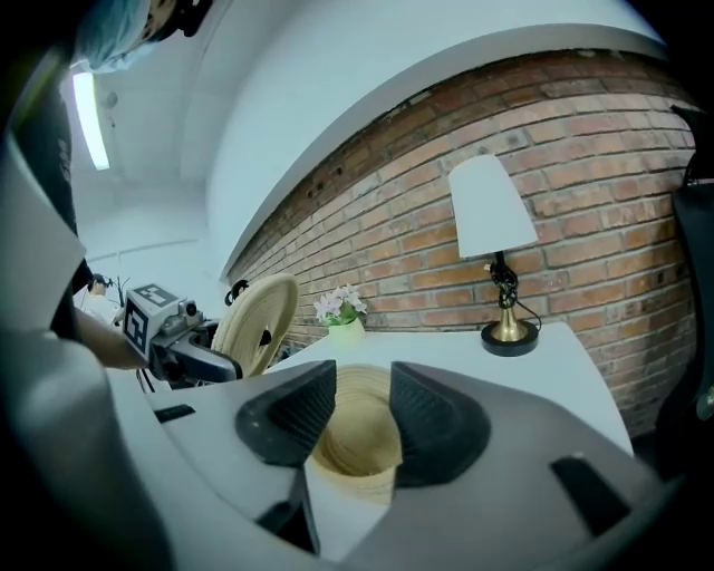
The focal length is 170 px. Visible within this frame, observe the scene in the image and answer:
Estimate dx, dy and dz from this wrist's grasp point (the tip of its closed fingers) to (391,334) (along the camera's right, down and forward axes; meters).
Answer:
(0.109, 0.134, 0.475)

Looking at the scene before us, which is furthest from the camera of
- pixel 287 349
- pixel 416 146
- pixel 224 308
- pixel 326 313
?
pixel 224 308

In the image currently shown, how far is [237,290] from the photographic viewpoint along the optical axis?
1102mm

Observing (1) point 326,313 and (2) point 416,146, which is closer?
(2) point 416,146

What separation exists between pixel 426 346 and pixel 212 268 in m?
2.863

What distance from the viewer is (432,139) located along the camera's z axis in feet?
1.225

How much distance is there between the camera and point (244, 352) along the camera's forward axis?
18.3cm

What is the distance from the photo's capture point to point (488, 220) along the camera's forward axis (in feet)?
0.796

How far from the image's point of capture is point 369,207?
546 mm

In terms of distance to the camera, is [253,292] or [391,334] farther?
[391,334]

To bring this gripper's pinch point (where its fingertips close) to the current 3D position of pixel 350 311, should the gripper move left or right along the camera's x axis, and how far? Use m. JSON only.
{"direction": "left", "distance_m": 0.032}

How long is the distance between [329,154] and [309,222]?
312 millimetres

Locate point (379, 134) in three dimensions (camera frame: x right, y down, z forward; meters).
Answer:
(0.058, -0.486, 0.454)

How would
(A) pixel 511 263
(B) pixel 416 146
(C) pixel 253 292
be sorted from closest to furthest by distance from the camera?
1. (C) pixel 253 292
2. (A) pixel 511 263
3. (B) pixel 416 146

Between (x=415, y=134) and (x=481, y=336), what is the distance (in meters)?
0.576

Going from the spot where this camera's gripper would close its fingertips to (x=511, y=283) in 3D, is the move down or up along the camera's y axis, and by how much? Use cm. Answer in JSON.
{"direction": "up", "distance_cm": 4.8}

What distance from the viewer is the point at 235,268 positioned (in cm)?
172.4

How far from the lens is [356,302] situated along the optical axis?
1.903ft

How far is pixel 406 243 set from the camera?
49.8 cm

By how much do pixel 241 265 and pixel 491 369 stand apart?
6.645ft

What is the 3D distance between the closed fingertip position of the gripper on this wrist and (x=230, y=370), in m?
0.131

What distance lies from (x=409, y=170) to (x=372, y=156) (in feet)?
0.498

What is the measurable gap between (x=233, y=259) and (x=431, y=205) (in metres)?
1.772

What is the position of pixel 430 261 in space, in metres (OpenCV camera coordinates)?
(0.195, -0.057, 0.467)

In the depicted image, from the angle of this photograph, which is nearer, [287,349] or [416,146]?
[416,146]

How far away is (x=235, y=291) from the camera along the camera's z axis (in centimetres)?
109.5

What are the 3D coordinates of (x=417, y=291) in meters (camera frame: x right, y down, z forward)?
(0.172, 0.032, 0.509)
